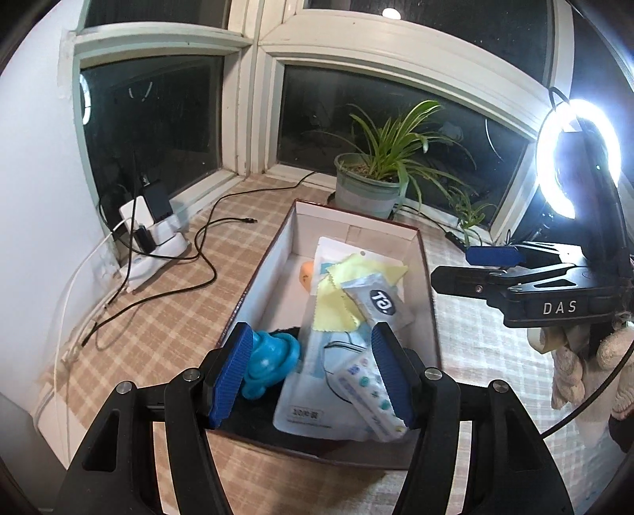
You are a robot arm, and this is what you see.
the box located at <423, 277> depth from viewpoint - 263 mm
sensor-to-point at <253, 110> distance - 493 mm
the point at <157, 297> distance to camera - 298 mm
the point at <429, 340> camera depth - 204 mm
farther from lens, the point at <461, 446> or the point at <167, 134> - the point at <167, 134>
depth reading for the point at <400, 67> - 343 mm
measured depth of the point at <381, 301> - 256 mm
